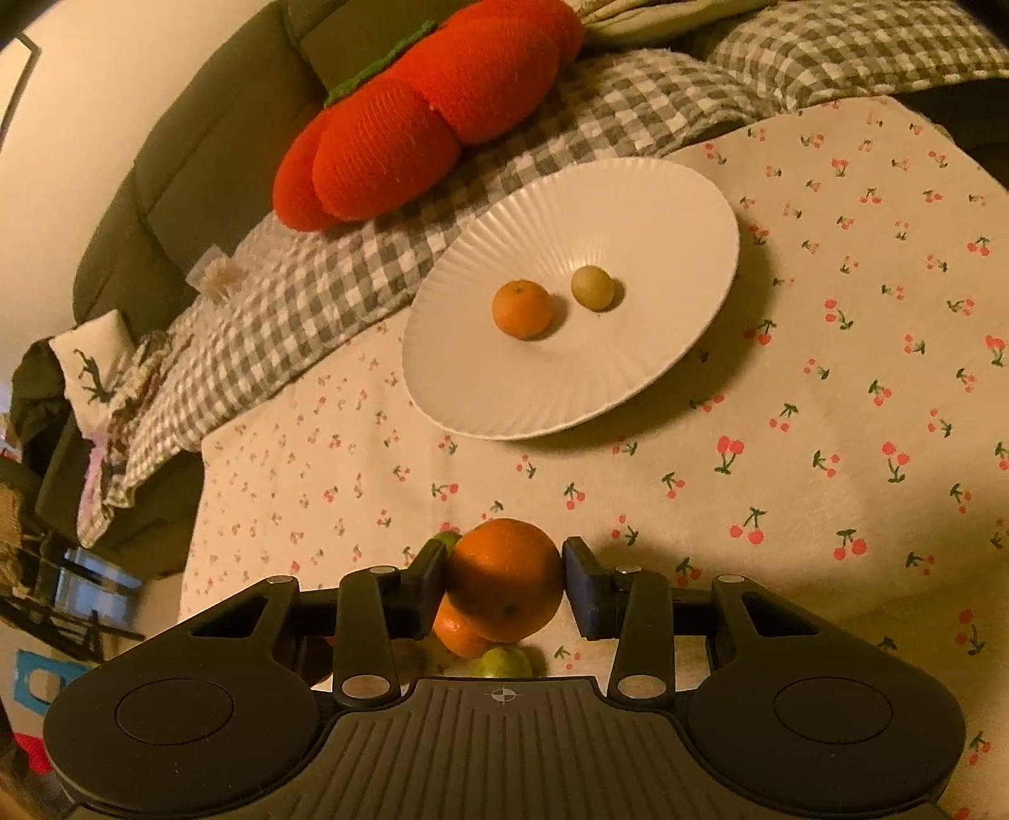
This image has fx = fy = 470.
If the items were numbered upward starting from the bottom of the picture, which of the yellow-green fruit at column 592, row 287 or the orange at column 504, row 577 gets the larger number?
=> The yellow-green fruit.
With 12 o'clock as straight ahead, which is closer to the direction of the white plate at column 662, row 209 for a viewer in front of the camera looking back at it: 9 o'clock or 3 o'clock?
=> 9 o'clock.
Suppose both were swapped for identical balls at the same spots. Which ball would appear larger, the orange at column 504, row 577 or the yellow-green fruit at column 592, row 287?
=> The orange.
